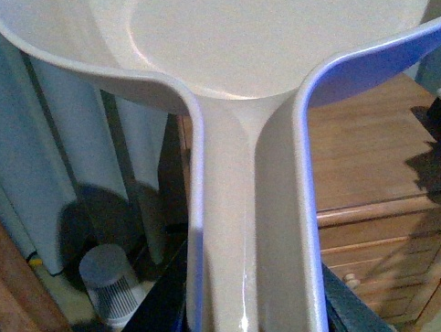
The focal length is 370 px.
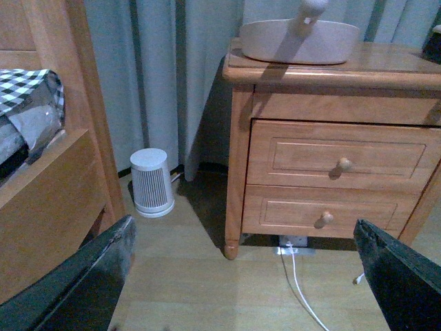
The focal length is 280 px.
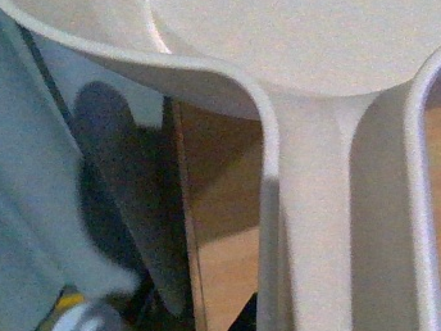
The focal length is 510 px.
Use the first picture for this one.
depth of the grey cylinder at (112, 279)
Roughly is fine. 812 mm
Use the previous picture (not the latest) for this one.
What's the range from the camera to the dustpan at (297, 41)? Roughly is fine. 430 mm
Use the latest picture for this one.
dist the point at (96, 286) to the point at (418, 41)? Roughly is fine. 769 mm
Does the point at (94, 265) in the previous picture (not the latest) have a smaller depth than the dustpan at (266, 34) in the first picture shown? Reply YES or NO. YES
